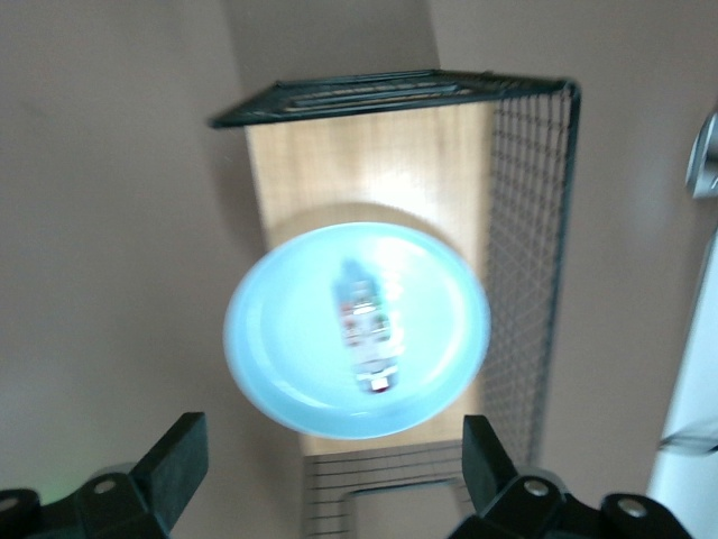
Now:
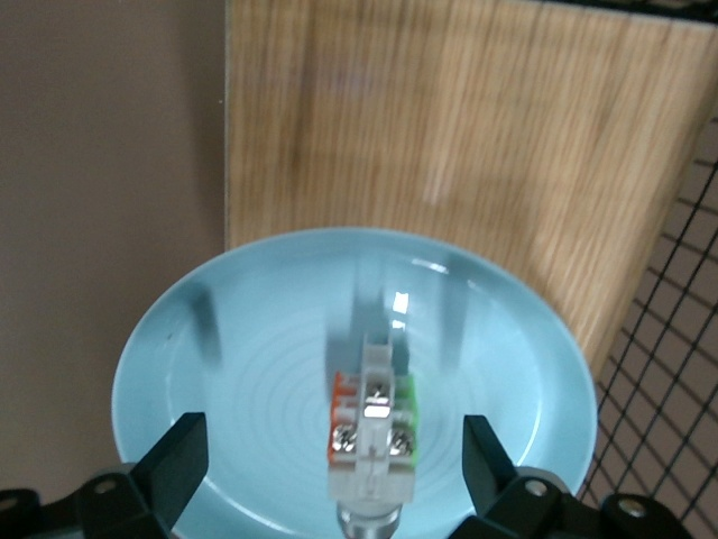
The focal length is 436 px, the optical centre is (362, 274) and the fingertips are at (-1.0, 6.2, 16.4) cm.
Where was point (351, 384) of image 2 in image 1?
[350, 305]
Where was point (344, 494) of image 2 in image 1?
[358, 359]
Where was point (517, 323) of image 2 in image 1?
[429, 255]
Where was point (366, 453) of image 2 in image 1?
[364, 333]
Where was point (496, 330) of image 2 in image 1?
[421, 262]
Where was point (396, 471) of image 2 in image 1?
[384, 340]
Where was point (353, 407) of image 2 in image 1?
[352, 314]
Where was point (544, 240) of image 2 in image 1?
[432, 208]
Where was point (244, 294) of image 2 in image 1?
[284, 273]
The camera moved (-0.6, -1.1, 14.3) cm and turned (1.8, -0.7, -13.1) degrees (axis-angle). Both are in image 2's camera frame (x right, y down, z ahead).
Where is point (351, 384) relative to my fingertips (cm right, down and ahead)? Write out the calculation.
Match in image 1: (350, 305)
Lens distortion: small
Corrected for the turn = (350, 305) rotated by (-1.8, 0.7, 13.1) degrees = (347, 316)
Disparity in y = 316 - 384 = -68 px
Pixels from centre = 316 - 274 = 42 px
Depth = (focal length * move down - pixels from centre * move ahead) / disparity = (436 * (-1.1) - 42 * 14.3) / (-68) = (-479.6 - 600.6) / (-68) = -1080.2 / (-68) = 15.9 cm
Right of the camera = (x - centre x) * depth / focal length = (351 - 362) * 15.9 / 436 = -0.4 cm
Down from the camera = (y - centre y) * depth / focal length = (384 - 274) * 15.9 / 436 = 4.0 cm
Offset = (right, down, depth) - fingertips = (-0.4, 4.0, 15.9) - (-1.0, 6.2, 16.4) = (0.6, -2.2, -0.5) cm
Between the fingers? no
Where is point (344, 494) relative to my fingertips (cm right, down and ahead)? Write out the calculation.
Match in image 1: (358, 359)
Lens distortion: small
Corrected for the turn = (358, 359) rotated by (-1.8, 0.7, 13.1) degrees = (342, 371)
Disparity in y = 371 - 494 = -123 px
Pixels from centre = 371 - 274 = 97 px
Depth = (focal length * move down - pixels from centre * move ahead) / disparity = (436 * (-1.1) - 97 * 14.3) / (-123) = (-479.6 - 1387.1) / (-123) = -1866.7 / (-123) = 15.2 cm
Right of the camera = (x - centre x) * depth / focal length = (344 - 362) * 15.2 / 436 = -0.6 cm
Down from the camera = (y - centre y) * depth / focal length = (494 - 274) * 15.2 / 436 = 7.7 cm
Offset = (right, down, depth) - fingertips = (-0.6, 7.7, 15.2) - (-1.0, 6.2, 16.4) = (0.4, 1.5, -1.2) cm
Between the fingers? maybe
